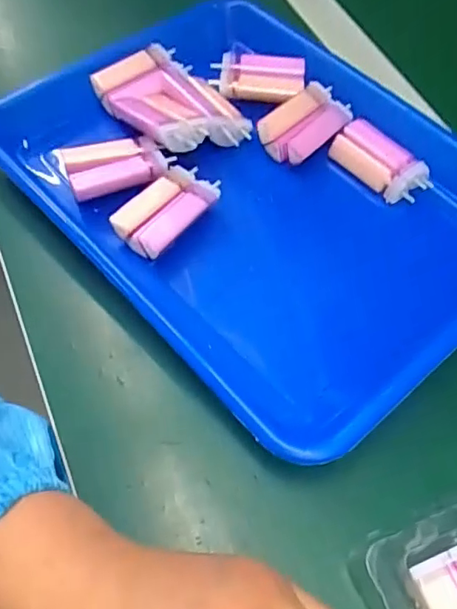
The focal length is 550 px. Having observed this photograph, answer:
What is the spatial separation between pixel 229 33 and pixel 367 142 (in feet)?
0.511

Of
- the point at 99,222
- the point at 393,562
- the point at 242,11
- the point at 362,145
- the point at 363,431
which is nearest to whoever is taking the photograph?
the point at 393,562

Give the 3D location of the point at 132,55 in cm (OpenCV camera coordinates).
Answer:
(-7.1, -18.5, 44.2)

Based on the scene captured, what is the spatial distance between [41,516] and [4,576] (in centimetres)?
3.0

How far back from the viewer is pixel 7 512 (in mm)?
228

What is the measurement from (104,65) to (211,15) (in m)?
0.095

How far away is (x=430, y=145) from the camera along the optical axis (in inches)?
15.26

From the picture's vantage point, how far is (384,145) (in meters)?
0.415

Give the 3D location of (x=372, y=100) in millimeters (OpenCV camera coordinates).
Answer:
(104, -144, 412)

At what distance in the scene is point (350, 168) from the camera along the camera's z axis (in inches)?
16.12

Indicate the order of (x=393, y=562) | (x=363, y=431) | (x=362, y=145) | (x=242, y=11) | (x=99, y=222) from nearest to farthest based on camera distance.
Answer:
(x=393, y=562), (x=363, y=431), (x=99, y=222), (x=362, y=145), (x=242, y=11)

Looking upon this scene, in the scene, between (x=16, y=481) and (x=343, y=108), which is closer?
(x=16, y=481)

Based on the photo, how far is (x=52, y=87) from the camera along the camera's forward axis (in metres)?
0.437

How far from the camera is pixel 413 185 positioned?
0.387 metres

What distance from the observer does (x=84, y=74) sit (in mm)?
427

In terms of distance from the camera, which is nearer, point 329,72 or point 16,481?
point 16,481

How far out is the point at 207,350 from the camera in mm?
318

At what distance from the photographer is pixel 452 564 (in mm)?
240

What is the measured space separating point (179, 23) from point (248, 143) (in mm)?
107

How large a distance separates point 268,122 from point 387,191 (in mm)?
98

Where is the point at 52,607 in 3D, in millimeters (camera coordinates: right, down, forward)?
(-64, 111, 192)

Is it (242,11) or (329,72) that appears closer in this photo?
(329,72)

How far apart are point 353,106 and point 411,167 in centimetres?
7.5
